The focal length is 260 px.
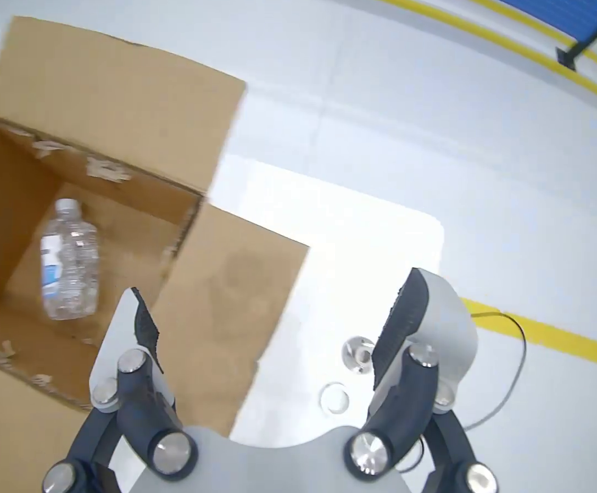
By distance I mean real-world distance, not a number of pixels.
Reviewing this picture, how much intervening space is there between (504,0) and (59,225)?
7.395ft

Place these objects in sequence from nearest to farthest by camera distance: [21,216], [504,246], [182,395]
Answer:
[182,395], [21,216], [504,246]

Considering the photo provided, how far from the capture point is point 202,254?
0.872ft

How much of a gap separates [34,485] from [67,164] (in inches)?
13.97

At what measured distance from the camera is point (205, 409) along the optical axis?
237 mm

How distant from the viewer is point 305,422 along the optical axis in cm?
37.4

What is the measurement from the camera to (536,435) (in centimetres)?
96.1

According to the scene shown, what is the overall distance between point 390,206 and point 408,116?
105.2 centimetres

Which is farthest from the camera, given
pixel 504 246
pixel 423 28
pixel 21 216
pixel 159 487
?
pixel 423 28

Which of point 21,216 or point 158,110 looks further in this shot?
point 21,216

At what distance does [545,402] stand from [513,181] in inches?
38.00

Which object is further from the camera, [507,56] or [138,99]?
[507,56]

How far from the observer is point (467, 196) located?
1.202m

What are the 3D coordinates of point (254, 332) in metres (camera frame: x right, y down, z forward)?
(-0.045, 0.087, 0.257)

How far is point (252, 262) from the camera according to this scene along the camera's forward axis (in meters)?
0.271

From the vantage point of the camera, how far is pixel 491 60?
4.939ft

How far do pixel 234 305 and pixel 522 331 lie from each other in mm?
1306

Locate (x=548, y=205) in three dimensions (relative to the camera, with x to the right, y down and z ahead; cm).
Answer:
(121.1, -19.5, 127.3)

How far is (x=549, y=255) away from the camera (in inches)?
46.65

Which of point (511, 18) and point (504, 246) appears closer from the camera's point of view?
point (504, 246)

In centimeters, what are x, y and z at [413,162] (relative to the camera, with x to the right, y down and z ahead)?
(51.3, -36.8, 121.2)

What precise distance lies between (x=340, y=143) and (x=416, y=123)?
1.375 feet

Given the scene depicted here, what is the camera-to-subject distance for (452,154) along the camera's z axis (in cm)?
126.6
